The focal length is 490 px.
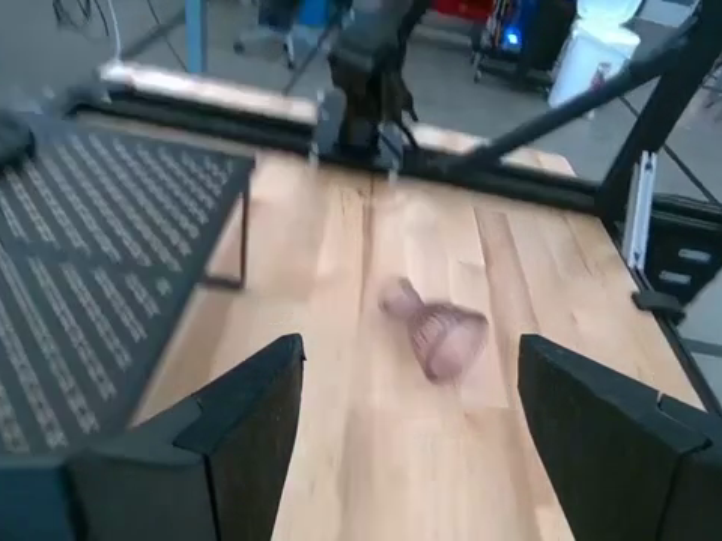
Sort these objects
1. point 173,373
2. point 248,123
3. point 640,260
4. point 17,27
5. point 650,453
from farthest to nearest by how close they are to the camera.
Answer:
point 17,27
point 248,123
point 640,260
point 173,373
point 650,453

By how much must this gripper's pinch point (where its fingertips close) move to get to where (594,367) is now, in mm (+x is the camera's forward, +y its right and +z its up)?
(-24, 30, 3)

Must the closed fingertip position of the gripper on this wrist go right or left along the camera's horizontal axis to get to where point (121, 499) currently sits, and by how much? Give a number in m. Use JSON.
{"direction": "left", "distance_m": 0.032}

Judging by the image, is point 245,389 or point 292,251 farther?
point 292,251

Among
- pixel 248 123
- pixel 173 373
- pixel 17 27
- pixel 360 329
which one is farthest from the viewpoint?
pixel 17 27

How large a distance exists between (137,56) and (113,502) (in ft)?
10.602

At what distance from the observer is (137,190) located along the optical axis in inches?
11.98

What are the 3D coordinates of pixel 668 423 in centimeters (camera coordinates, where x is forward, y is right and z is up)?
(6.5, 4.2, -2.1)

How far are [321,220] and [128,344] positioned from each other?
0.351 m

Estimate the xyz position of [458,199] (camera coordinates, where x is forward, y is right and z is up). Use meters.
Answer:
(0.646, 0.129, 0.095)

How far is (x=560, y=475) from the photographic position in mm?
87

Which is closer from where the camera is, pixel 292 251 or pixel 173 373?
pixel 173 373

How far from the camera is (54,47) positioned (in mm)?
2704

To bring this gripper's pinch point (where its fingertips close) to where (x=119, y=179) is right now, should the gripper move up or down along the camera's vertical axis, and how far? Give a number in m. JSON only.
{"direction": "up", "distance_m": 0.078}

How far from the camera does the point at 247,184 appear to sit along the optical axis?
1.140 ft

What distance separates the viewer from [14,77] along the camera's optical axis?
2.384 metres

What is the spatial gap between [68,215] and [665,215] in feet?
2.393

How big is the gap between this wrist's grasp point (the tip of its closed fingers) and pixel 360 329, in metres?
0.330

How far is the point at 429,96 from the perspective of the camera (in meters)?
3.172

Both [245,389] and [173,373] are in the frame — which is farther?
[173,373]

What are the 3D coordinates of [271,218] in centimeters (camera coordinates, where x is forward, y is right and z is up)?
(53.8, -9.8, 5.7)

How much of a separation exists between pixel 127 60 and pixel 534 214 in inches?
108.49

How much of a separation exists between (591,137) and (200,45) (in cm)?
247.2

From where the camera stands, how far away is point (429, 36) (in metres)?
4.127

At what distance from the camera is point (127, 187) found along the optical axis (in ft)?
1.001

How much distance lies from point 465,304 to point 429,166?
0.795 feet

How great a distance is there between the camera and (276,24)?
6.344 ft
